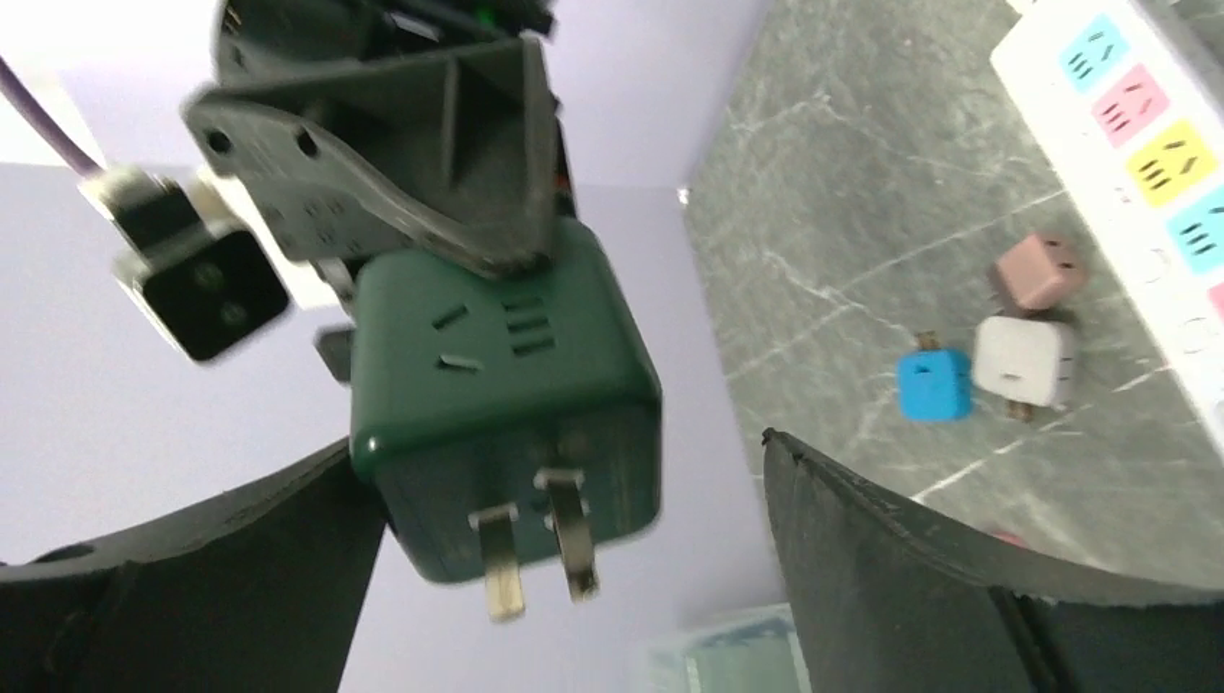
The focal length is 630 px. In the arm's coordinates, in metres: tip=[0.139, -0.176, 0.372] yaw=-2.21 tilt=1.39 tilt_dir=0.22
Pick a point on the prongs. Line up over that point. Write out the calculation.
Prongs: pixel (573, 539)
Going straight down, the gripper lands: right of the picture
Error right in the picture ~ 0.033 m, after correcting for the viewing angle (in raw pixels, the point is left of the landing spot)
Error up in the picture ~ -0.012 m
Picture right, in the arm's axes = (cos(yaw), sin(yaw)) = (cos(-2.21), sin(-2.21)) = (-0.597, -0.803)
Picture up, in the arm's axes = (-sin(yaw), cos(yaw)) = (0.803, -0.597)
Move = error right * picture right + error up * picture up = 0.033 * (-0.597, -0.803) + (-0.012) * (0.803, -0.597) = (-0.029, -0.019) m
New position = tip + move = (0.139, -0.176) + (-0.029, -0.019) = (0.110, -0.195) m
Length of the move = sqrt((-0.029)**2 + (-0.019)**2) = 0.035 m
Already lined up (within 0.02 m)? 0.035 >= 0.02, so no
